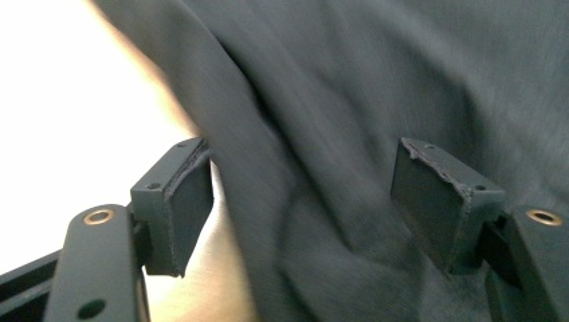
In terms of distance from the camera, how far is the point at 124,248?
0.198 ft

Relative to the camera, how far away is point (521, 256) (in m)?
0.060

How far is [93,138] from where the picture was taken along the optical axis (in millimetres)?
143

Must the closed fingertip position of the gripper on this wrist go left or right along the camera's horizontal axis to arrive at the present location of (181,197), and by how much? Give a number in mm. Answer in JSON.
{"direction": "left", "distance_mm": 39}

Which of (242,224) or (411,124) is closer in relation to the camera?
(242,224)

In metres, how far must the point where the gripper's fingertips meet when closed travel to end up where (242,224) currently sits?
0.050

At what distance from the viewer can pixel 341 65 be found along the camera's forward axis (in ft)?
0.570

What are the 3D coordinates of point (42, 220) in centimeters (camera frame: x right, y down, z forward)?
(-10.8, 2.7, 12.9)

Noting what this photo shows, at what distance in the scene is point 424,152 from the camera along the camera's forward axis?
0.311 feet

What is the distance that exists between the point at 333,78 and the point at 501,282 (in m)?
0.133

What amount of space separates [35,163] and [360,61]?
178 mm

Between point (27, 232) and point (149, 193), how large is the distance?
0.099 m

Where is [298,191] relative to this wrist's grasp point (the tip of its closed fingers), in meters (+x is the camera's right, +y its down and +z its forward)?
(-0.002, 0.015, 0.050)

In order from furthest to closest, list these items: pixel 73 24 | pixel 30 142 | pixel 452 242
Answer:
pixel 73 24 > pixel 30 142 > pixel 452 242

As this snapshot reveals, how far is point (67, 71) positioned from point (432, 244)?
18.6 centimetres

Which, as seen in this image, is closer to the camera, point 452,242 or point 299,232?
point 452,242

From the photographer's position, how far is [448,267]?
7.9cm

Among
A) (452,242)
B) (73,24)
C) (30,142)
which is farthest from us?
(73,24)

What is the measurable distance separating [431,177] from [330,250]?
81 mm

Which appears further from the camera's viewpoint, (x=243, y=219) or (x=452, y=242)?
(x=243, y=219)

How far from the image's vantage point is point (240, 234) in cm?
13.9

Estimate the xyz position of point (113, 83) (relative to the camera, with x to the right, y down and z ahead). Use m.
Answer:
(-0.090, -0.041, 0.153)

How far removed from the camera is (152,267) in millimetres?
77

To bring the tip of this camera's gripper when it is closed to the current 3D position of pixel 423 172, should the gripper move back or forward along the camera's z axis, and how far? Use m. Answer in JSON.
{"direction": "back", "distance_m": 0.020}

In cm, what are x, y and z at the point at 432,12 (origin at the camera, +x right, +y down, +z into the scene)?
(9.5, -9.6, 18.6)

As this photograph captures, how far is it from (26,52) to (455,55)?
0.244 meters

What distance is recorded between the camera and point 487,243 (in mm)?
73
